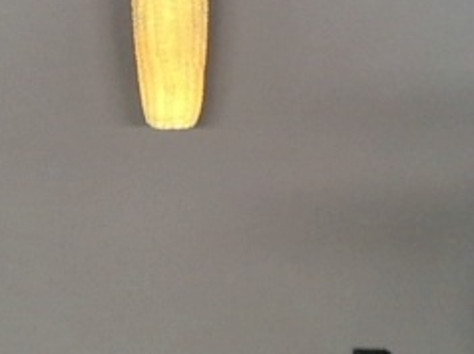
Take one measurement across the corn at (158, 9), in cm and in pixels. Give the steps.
Real size ≈ 4.8 cm
Edge pixels: (132, 9), (208, 9)
Size in pixels = 208 - 132 = 76 px
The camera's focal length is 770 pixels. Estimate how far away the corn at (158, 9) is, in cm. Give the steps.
Depth = focal length × real size / size in pixels = 770 × 4.8 / 76 = 48.6 cm
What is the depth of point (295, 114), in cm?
54.9
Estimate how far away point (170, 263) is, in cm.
57.1
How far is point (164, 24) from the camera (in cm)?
48.8
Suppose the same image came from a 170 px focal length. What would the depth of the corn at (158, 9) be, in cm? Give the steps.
Depth = focal length × real size / size in pixels = 170 × 4.8 / 76 = 10.7 cm
